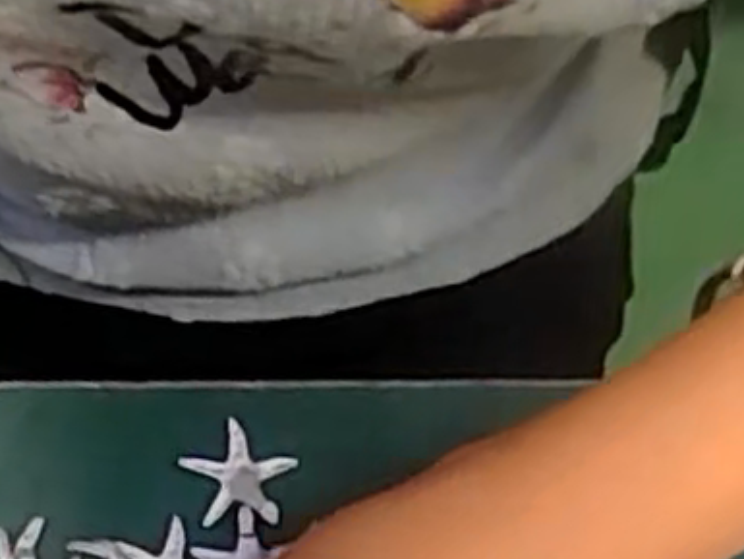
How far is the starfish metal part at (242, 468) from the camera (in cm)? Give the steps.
Edge pixels: (177, 463), (297, 463)
Physical span ≈ 3.2 cm
Span in pixels = 297 − 177 = 120 px
Focal length ≈ 1330 px
Distance from the camera = focal length × physical span / span in pixels = 1330 × 3.2 / 120 = 35.5 cm
